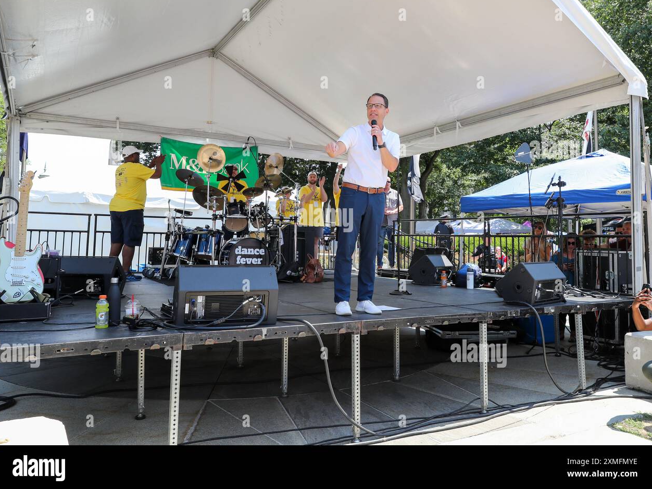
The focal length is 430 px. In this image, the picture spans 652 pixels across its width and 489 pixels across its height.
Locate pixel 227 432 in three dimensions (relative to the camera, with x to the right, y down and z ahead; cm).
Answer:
(-63, 120, 275)

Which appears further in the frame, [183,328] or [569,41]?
[569,41]

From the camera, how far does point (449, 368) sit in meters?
4.41

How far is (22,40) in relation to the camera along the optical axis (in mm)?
4043

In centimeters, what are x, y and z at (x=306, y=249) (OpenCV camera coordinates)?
(-30, 7, 677)

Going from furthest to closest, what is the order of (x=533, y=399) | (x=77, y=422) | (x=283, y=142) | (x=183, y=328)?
(x=283, y=142), (x=533, y=399), (x=77, y=422), (x=183, y=328)

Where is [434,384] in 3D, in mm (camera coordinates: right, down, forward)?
(983, 1263, 3908)

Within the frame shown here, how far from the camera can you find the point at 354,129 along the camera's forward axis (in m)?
3.18

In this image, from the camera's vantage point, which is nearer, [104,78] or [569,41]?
[569,41]

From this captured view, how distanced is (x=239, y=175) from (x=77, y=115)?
2.41m

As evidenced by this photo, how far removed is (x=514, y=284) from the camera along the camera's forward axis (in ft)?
12.7

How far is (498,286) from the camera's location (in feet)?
13.7

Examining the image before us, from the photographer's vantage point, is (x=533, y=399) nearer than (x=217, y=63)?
Yes

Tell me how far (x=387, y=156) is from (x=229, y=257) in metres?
3.15

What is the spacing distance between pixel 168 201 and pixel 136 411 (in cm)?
499

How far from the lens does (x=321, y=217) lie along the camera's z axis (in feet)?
24.8

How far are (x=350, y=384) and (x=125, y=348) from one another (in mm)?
2194

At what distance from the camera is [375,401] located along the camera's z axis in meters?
3.43

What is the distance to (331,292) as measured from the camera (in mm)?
4917

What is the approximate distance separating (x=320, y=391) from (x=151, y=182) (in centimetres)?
786

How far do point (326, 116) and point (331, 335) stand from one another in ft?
11.2

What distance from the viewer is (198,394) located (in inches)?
138

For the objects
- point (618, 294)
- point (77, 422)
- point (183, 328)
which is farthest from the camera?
point (618, 294)
